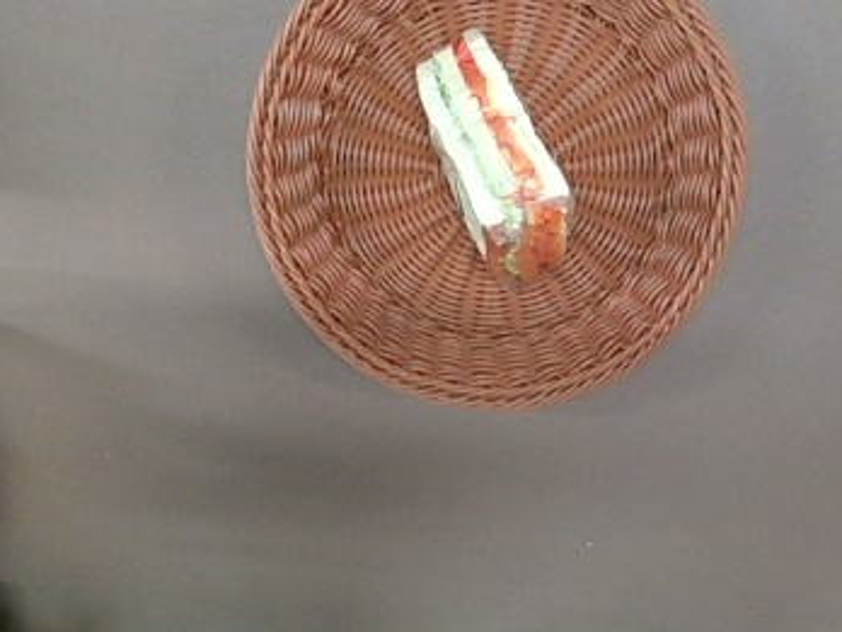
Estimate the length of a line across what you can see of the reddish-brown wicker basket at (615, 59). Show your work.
Actual size ≈ 29.1 cm
Edge pixels: (250, 154), (744, 154)
Size in pixels = 744 - 250 = 494 px
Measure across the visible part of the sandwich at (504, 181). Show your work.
Actual size ≈ 14.8 cm
Edge pixels: (439, 52), (548, 269)
Size in pixels = sqrt((548 - 439)^2 + (269 - 52)^2) = 243 px
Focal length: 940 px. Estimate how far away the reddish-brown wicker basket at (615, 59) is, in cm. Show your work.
Distance from the camera = focal length * actual size / size in pixels = 940 * 29.1 / 494 = 55.4 cm
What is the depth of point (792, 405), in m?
0.640
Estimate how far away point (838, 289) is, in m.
0.618
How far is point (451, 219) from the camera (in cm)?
60.5
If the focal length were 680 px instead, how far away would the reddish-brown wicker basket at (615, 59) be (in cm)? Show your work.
Distance from the camera = focal length * actual size / size in pixels = 680 * 29.1 / 494 = 40.1 cm
